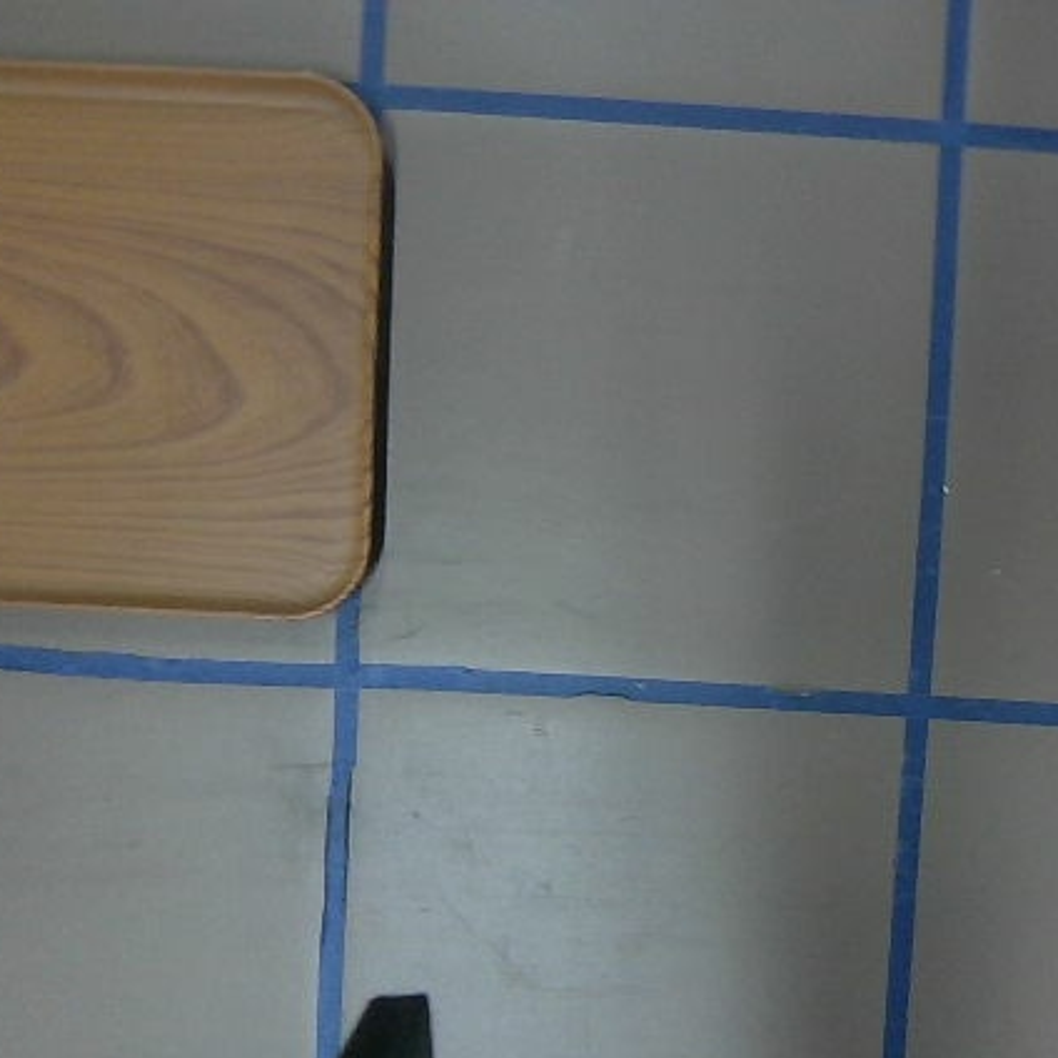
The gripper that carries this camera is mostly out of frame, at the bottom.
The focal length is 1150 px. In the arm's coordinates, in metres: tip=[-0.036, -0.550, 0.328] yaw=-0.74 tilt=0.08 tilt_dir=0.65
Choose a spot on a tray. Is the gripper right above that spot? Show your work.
Tray: at (135, 250)
Where the gripper would land: (707, 714)
Offset right in the image ≈ -0.235 m
Offset up in the image ≈ 0.195 m
Image right, in the arm's axes = (cos(yaw), sin(yaw)) = (cos(-0.74), sin(-0.74)) = (0.738, -0.674)
Image up, in the arm's axes = (-sin(yaw), cos(yaw)) = (0.674, 0.738)
Move = offset right × image right + offset up × image up = -0.235 × (0.738, -0.674) + 0.195 × (0.674, 0.738) = (-0.042, 0.302) m
Goal = tip + move = (-0.036, -0.550) + (-0.042, 0.302) = (-0.078, -0.248) m
Length of the move = √((-0.042)² + 0.302²) = 0.305 m
Lined up (within 0.02 m)? 0.305 ≥ 0.02, so no
